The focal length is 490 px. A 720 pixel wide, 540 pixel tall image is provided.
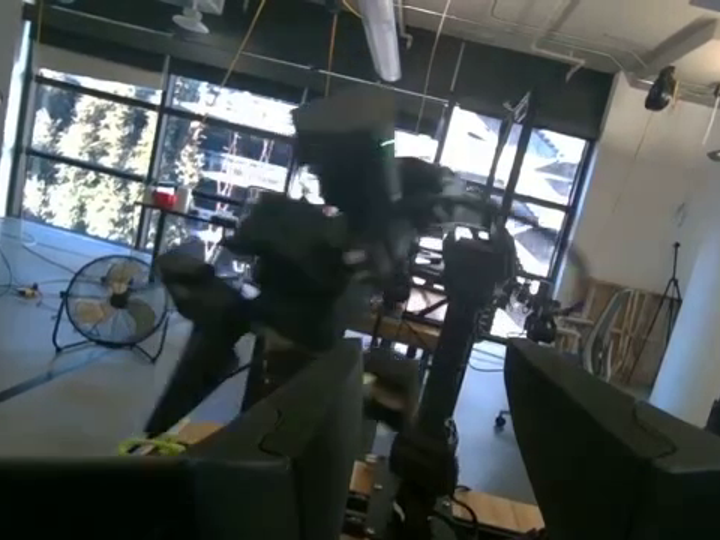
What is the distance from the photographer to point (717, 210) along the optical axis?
400.8 centimetres

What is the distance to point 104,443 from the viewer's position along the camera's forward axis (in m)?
2.16

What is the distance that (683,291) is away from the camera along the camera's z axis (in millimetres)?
4234

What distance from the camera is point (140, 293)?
3.15 metres

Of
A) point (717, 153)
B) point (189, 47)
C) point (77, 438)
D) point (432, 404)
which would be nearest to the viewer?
point (432, 404)

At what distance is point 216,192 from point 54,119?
67.98 inches

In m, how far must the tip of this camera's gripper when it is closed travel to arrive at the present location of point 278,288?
0.20

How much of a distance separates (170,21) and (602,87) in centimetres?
409.8

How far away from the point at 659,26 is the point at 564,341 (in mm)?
2541

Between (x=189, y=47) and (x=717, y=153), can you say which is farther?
(x=189, y=47)

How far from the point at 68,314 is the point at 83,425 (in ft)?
3.27

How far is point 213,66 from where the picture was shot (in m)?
4.69

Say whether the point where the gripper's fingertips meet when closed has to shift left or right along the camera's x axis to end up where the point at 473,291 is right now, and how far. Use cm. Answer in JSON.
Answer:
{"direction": "right", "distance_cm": 11.9}

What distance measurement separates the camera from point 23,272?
4070mm

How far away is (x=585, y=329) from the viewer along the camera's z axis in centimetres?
317.3

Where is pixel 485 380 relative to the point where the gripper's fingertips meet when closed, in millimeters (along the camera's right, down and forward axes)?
(1017, 889, 3819)

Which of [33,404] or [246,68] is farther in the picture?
[246,68]

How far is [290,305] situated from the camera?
0.29 m

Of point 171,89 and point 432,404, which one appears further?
point 171,89

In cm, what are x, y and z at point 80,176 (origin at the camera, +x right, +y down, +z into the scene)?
(-269.5, -90.6, 489.5)

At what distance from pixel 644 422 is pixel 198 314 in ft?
0.88

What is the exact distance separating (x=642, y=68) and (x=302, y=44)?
308.2cm

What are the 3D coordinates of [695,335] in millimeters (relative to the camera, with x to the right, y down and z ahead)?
(2885, 562, 3934)

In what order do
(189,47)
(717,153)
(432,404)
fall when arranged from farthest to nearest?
(189,47) > (717,153) > (432,404)

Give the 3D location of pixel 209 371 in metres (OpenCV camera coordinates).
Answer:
(-0.084, 0.057, 0.279)

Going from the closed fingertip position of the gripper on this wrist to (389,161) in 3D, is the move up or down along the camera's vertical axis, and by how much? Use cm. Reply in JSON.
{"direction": "up", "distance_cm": 8.7}

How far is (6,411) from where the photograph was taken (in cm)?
224.6
